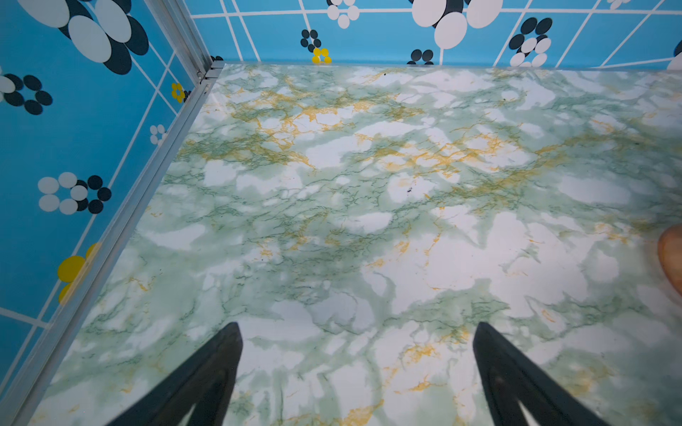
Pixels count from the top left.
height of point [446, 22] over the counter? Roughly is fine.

Around 5 cm

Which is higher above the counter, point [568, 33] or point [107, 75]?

Point [107, 75]

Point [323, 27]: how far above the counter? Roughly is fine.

Around 4 cm

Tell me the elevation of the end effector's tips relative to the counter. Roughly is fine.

Around 14 cm

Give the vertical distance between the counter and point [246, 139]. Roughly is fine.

Around 0 cm

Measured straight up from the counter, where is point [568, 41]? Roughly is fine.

Around 2 cm

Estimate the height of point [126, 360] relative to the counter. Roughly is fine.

Around 0 cm

